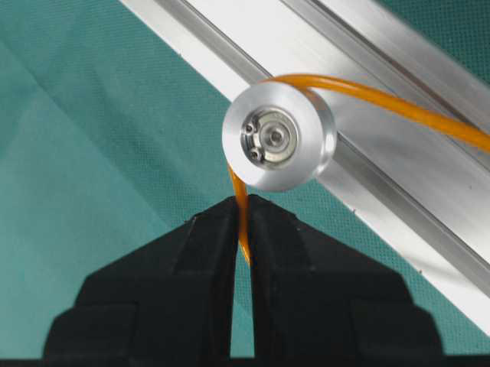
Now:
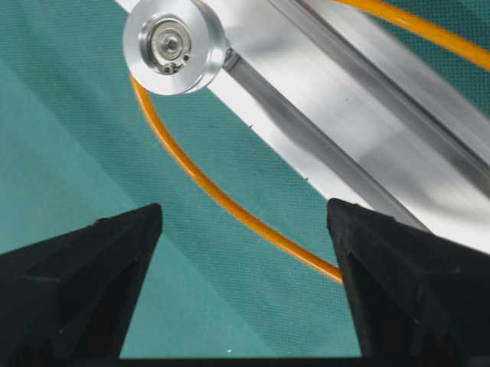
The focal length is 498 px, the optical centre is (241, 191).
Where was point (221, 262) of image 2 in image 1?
hidden
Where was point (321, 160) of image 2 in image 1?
[434, 240]
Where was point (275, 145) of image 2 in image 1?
[380, 224]
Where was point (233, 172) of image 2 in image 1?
hidden
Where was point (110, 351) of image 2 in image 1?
on the gripper
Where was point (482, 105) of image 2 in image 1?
out of view
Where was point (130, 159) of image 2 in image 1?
hidden
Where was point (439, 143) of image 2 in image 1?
out of view
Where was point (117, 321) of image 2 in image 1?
on the gripper
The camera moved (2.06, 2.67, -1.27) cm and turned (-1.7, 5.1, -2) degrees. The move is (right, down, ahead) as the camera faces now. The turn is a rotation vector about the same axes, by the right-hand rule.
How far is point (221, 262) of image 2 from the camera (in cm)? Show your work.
Match in image 1: hidden, so can't triangulate
Estimated depth ≈ 25.6 cm
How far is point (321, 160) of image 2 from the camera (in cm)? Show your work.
Match in image 1: (434, 240)
Lens distortion: small
Corrected for the turn = (434, 240) rotated by (1.7, -5.1, 2) degrees = (383, 230)
Disparity in y = 230 − 160 = 70 px
Pixels from centre = 230 − 191 = 39 px
Depth = (focal length × move down − pixels from centre × move ahead) / disparity = (498 × 2.67 − 39 × (-1.27)) / 70 = (1329.66 − (-49.53)) / 70 = 1379.19 / 70 = 19.7 cm
